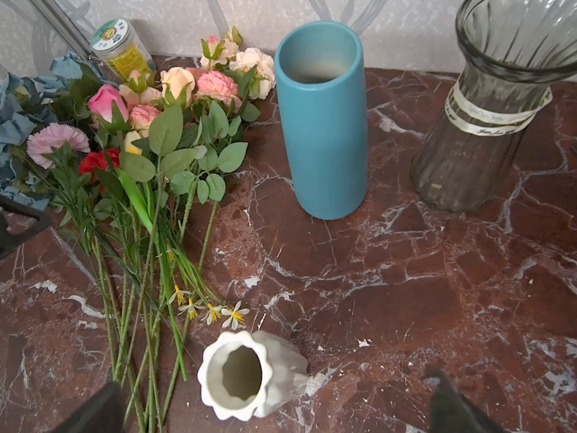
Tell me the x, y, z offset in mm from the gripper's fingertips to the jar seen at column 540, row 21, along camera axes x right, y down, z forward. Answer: (210, -198, 147)
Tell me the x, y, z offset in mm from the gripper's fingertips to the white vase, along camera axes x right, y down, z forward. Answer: (-31, 49, 140)
